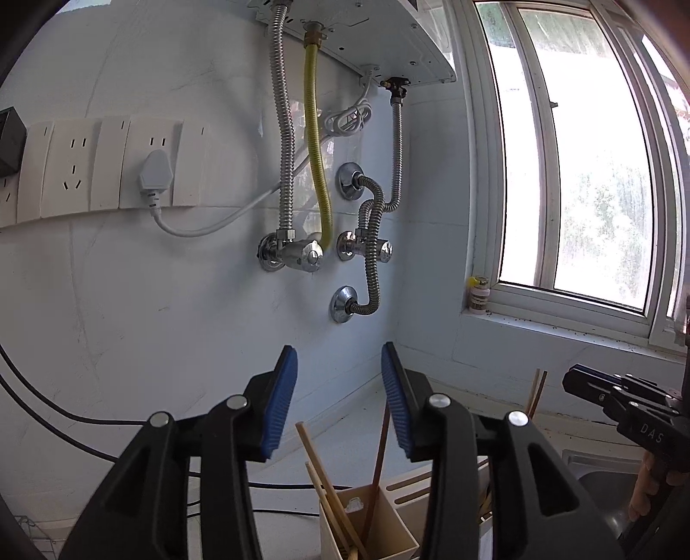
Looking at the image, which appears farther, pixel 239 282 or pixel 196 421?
pixel 239 282

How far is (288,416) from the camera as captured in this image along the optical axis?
0.40 meters

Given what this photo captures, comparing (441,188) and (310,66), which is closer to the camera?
(310,66)

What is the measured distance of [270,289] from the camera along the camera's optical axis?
13.04 inches

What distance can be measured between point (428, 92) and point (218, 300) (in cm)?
62.6

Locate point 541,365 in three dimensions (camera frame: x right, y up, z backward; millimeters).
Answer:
(420, -159, -419)

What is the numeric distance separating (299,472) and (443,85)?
2.774ft

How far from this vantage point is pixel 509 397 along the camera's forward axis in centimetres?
47.1

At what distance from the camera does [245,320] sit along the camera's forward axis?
0.31 meters

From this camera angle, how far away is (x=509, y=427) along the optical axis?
62 millimetres

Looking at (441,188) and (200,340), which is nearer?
(200,340)

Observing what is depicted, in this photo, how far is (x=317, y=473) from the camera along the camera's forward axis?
0.17 m

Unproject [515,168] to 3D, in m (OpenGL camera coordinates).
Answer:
(0.415, 0.288, -0.478)

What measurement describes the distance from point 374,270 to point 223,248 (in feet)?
0.64

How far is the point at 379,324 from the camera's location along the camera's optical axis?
56.7 centimetres

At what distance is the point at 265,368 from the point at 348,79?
48.5 centimetres

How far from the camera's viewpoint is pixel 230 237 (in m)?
0.27
